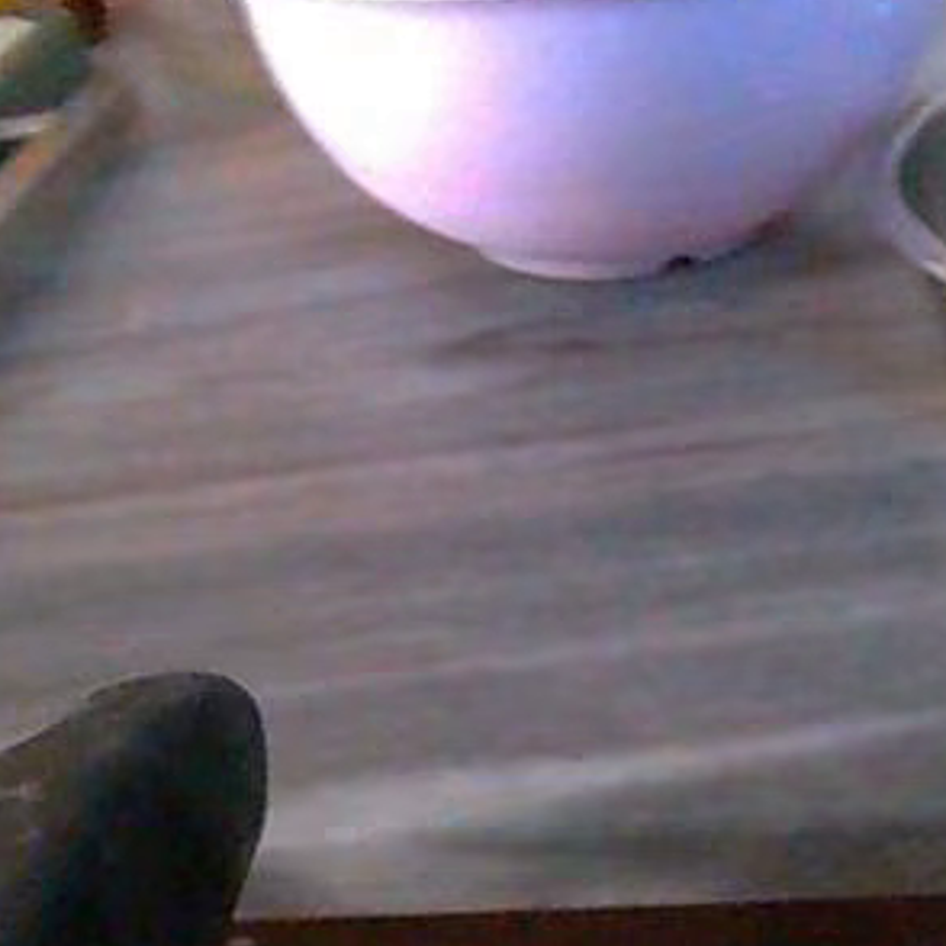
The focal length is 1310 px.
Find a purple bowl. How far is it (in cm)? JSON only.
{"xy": [584, 62], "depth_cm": 19.7}
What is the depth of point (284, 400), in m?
0.233
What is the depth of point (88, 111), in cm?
33.1
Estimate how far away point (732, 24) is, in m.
0.197
